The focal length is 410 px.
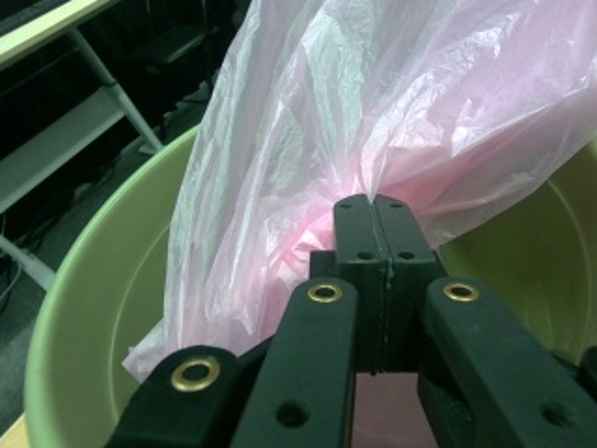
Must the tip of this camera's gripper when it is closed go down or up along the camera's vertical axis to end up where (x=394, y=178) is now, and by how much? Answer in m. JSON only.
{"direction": "up", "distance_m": 0.020}

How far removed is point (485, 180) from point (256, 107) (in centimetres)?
9.4

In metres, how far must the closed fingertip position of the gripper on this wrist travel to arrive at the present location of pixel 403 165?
0.026

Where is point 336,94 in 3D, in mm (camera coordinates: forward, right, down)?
(140, 14, -45)

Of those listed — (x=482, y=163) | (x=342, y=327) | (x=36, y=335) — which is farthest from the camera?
(x=36, y=335)

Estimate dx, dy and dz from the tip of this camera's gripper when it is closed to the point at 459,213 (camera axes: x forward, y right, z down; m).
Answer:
(0.015, 0.031, -0.010)

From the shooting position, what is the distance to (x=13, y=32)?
134.0 centimetres

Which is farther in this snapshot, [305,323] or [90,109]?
[90,109]

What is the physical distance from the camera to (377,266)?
8.0 cm

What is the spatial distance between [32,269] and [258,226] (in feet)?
6.078

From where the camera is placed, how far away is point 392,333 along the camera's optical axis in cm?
8.3

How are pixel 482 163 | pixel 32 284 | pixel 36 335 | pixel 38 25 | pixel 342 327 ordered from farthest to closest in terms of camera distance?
pixel 32 284 > pixel 38 25 > pixel 36 335 > pixel 482 163 > pixel 342 327

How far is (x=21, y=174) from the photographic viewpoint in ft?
5.502

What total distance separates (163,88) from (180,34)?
36.2cm

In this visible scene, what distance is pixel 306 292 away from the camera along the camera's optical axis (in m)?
0.072

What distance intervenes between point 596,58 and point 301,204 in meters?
0.097

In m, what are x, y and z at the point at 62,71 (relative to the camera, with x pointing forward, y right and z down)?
(1.760, -0.977, -0.633)

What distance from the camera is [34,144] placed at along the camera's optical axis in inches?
67.24

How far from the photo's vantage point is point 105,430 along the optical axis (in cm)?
14.8

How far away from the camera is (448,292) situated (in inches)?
2.78

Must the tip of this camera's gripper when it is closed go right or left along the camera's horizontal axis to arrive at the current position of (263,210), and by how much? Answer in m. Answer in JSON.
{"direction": "left", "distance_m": 0.032}

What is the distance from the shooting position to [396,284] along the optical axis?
0.080 metres

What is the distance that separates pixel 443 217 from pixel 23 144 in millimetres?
1954

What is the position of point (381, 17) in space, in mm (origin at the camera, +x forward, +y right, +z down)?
(145, 31, -76)

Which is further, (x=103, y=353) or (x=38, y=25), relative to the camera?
(x=38, y=25)

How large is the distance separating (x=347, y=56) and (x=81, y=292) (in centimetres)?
14.5

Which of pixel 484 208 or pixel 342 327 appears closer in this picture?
pixel 342 327
